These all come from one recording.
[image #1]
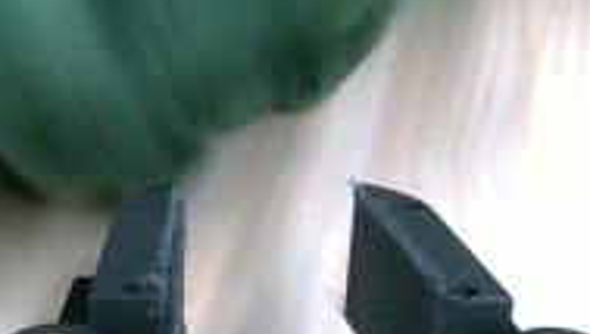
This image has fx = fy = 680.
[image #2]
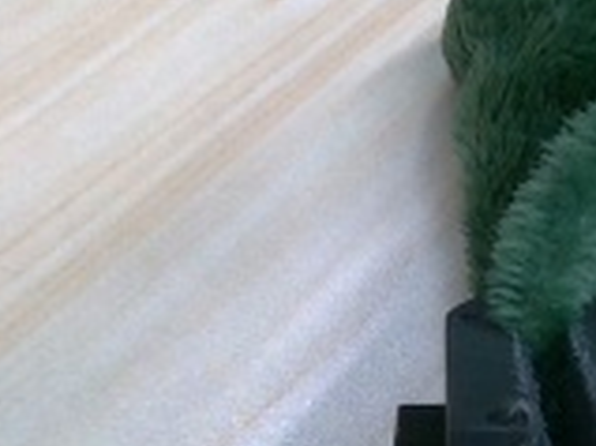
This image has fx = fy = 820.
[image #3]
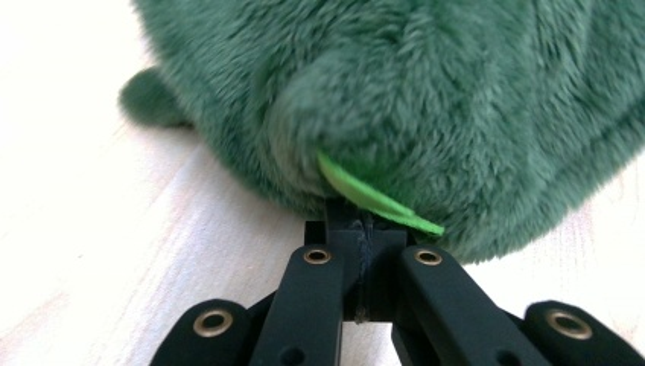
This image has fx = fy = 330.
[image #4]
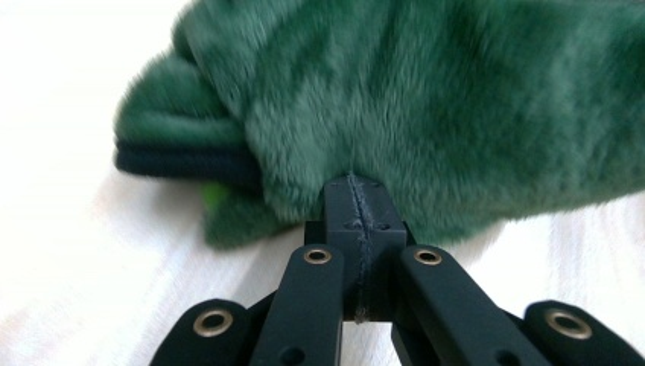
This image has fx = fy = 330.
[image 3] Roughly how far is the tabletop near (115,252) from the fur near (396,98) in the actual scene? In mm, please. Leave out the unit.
98

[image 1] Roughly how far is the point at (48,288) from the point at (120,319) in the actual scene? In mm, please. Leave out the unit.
73

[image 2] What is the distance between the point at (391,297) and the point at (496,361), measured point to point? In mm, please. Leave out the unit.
42

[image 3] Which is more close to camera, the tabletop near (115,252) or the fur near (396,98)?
fur

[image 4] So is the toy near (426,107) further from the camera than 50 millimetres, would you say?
Yes.

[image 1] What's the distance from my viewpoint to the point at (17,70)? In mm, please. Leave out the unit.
115

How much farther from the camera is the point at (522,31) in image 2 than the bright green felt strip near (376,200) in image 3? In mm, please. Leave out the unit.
30

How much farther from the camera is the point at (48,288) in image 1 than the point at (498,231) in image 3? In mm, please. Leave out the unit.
56

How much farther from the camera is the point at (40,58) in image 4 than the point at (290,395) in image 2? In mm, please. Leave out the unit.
33

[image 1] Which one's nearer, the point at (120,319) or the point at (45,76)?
point at (120,319)

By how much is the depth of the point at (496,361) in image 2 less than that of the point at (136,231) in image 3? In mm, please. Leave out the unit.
25

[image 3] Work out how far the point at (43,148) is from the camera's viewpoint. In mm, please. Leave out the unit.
118

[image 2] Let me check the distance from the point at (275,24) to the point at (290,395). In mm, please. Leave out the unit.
75

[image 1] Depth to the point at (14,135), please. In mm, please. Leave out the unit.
122

